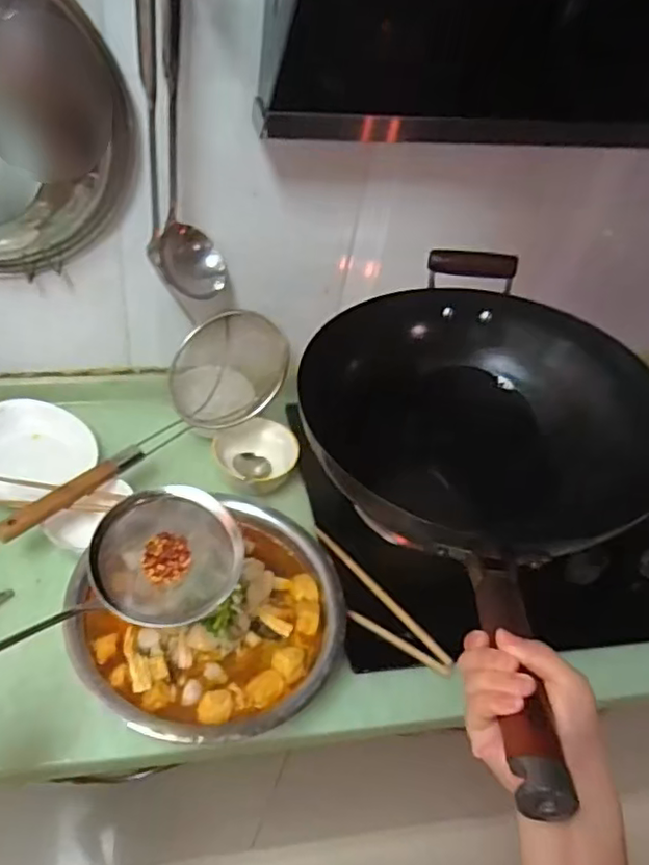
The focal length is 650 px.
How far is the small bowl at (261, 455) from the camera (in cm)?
88.5
